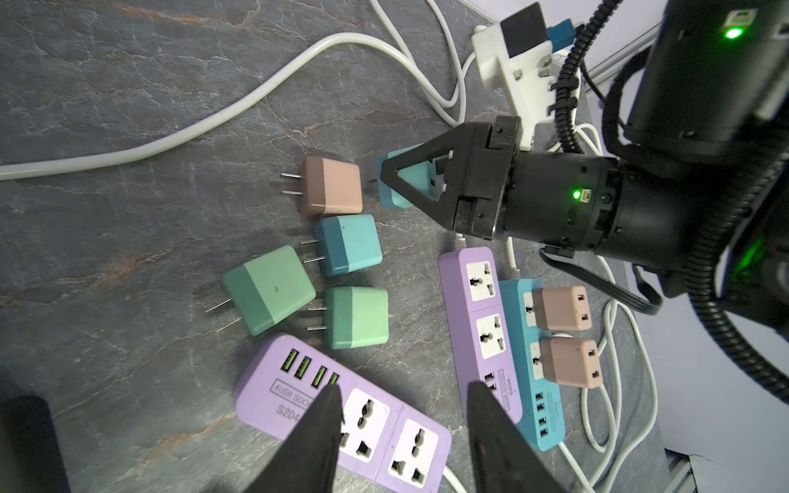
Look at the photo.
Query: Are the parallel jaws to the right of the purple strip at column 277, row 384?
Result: yep
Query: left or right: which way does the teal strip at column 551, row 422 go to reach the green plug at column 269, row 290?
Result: left
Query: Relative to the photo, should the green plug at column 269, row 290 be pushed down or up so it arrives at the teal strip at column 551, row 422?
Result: down
